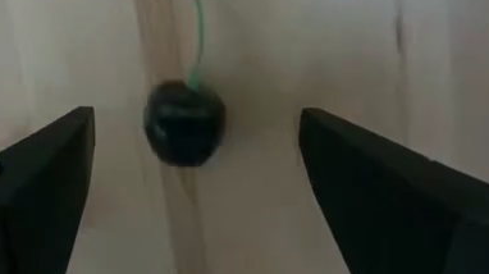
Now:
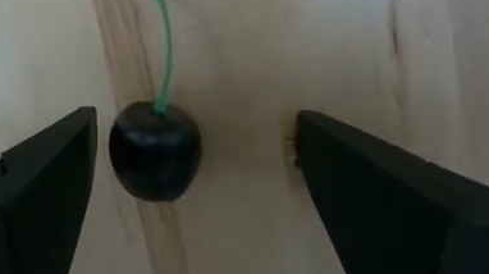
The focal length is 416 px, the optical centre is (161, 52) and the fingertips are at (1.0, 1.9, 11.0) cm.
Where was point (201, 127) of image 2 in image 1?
[226, 104]
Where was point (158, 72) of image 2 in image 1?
[188, 55]
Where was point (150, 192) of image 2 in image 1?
[175, 158]
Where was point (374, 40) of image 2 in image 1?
[381, 37]
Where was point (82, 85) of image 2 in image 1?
[115, 65]
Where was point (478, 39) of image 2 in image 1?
[471, 42]
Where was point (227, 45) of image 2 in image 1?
[252, 34]
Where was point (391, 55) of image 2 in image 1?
[395, 51]
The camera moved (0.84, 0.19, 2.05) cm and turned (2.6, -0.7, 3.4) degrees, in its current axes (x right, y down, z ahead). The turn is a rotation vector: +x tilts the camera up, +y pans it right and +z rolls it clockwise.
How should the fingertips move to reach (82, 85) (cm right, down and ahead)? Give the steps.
In image 1: (115, 65)
Lens distortion: small
With the camera's turn undone = (115, 65) rotated by (-2.6, 0.7, -3.4) degrees = (121, 86)
Shift in x = 121 − 82 = 39 px
Pixels from centre = 121 − 161 = -40 px
Depth = (focal length × move right − pixels from centre × move ahead) ÷ shift = (416 × 0.84 − (-40) × 2.05) ÷ 39 = (349.44 − (-82)) ÷ 39 = 431.44 ÷ 39 = 11.1 cm
Right of the camera = (x − centre x) × depth ÷ focal length = (82 − 161) × 11.1 ÷ 416 = -2.1 cm
Down from the camera = (y − centre y) × depth ÷ focal length = (85 − 52) × 11.1 ÷ 416 = 0.9 cm
Offset = (right, down, depth) − fingertips = (-2.1, 0.9, 11.1) − (1.0, 1.9, 11.0) = (-3.1, -1.0, 0.1) cm
Between the fingers? maybe
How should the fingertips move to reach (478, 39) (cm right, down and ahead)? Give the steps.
In image 1: (471, 42)
Lens distortion: small
With the camera's turn undone = (471, 42) rotated by (-2.6, 0.7, -3.4) degrees = (478, 42)
Shift in y = 42 − 39 = 3 px, too small to triangulate
Depth ≈ 9.6 cm
Right of the camera = (x − centre x) × depth ÷ focal length = (478 − 161) × 9.6 ÷ 416 = 7.3 cm
Down from the camera = (y − centre y) × depth ÷ focal length = (39 − 52) × 9.6 ÷ 416 = -0.3 cm
Offset = (right, down, depth) − fingertips = (7.3, -0.3, 9.6) − (1.0, 1.9, 11.0) = (6.3, -2.2, -1.4) cm
Between the fingers? no
